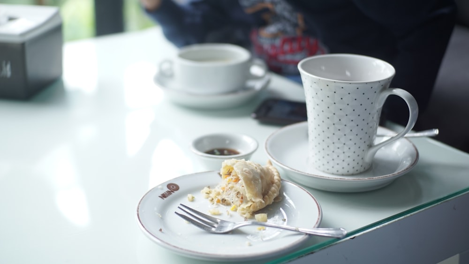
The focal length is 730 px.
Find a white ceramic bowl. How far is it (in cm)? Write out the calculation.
Location: (222, 144)
Opposite edges: (192, 151), (258, 144)
Span in pixels = sqrt((258 - 192)**2 + (151 - 144)**2) = 66 px
Actual span ~ 6.7 cm
Depth = focal length * actual span / span in pixels = 730 * 6.7 / 66 = 74.1 cm
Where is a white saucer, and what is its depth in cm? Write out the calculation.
Location: (369, 179)
Opposite edges: (268, 154), (411, 168)
Span in pixels = sqrt((411 - 268)**2 + (168 - 154)**2) = 144 px
Actual span ~ 13.6 cm
Depth = focal length * actual span / span in pixels = 730 * 13.6 / 144 = 68.9 cm
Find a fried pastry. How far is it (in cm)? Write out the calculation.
Location: (245, 186)
Opposite edges: (200, 192), (280, 180)
Span in pixels = sqrt((280 - 200)**2 + (192 - 180)**2) = 81 px
Actual span ~ 6.9 cm
Depth = focal length * actual span / span in pixels = 730 * 6.9 / 81 = 62.2 cm
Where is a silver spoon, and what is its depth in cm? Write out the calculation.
Location: (414, 134)
Opposite edges: (376, 135), (439, 132)
Span in pixels = sqrt((439 - 376)**2 + (135 - 132)**2) = 63 px
Actual span ~ 6.1 cm
Depth = focal length * actual span / span in pixels = 730 * 6.1 / 63 = 70.7 cm
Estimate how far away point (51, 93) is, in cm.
92.9
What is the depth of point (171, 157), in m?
0.74
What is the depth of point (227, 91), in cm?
87.5
